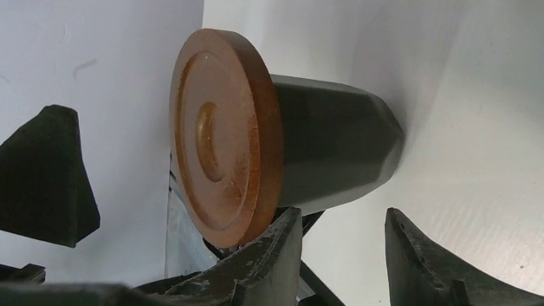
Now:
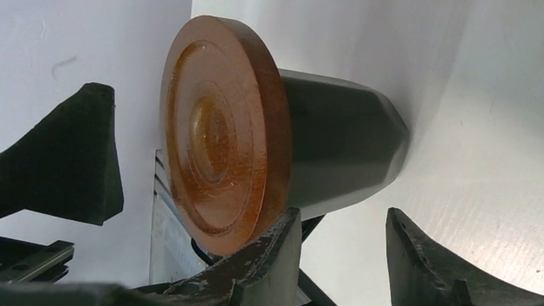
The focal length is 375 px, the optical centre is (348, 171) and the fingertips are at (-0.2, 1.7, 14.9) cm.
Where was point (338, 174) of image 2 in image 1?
[333, 173]
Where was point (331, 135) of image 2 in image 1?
[324, 137]
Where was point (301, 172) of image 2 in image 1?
[297, 171]
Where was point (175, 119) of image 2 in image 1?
[182, 122]
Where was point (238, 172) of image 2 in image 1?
[237, 172]
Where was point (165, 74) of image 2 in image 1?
[174, 81]
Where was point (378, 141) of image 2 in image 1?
[372, 142]
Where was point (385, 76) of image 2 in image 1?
[381, 80]
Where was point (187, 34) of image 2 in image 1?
[192, 45]
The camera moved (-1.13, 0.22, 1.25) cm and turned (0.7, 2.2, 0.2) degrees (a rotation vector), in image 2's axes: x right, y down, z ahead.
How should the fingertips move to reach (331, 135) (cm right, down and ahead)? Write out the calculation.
Same point in image 1: (324, 137)
Lens distortion: small
Without the rotation = (324, 137) rotated by (-0.7, -2.2, -0.2) degrees = (309, 142)
Disparity in x = 309 − 331 = -22 px
Pixels from centre = 309 − 348 = -39 px
Depth = (focal length × move right − pixels from centre × move ahead) ÷ disparity = (375 × (-1.13) − (-39) × 1.25) ÷ (-22) = (-423.75 − (-48.75)) ÷ (-22) = -375 ÷ (-22) = 17.0 cm
Right of the camera = (x − centre x) × depth ÷ focal length = (331 − 348) × 17.0 ÷ 375 = -0.8 cm
Down from the camera = (y − centre y) × depth ÷ focal length = (135 − 171) × 17.0 ÷ 375 = -1.6 cm
From the fingertips = (right, down, depth) − fingertips = (-0.8, -1.6, 17.0) − (-0.2, 1.7, 14.9) = (-0.6, -3.3, 2.1) cm
Is that point where the fingertips would close? no
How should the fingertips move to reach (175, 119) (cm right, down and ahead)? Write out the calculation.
Same point in image 1: (182, 122)
Lens distortion: small
Without the rotation = (182, 122) rotated by (-0.7, -2.2, -0.2) degrees = (165, 126)
Disparity in x = 165 − 175 = -10 px
Pixels from centre = 165 − 348 = -183 px
Depth = (focal length × move right − pixels from centre × move ahead) ÷ disparity = (375 × (-1.13) − (-183) × 1.25) ÷ (-10) = (-423.75 − (-228.75)) ÷ (-10) = -195 ÷ (-10) = 19.5 cm
Right of the camera = (x − centre x) × depth ÷ focal length = (175 − 348) × 19.5 ÷ 375 = -9.0 cm
Down from the camera = (y − centre y) × depth ÷ focal length = (119 − 171) × 19.5 ÷ 375 = -2.7 cm
From the fingertips = (right, down, depth) − fingertips = (-9.0, -2.7, 19.5) − (-0.2, 1.7, 14.9) = (-8.8, -4.4, 4.6) cm
Is that point where the fingertips would close? no
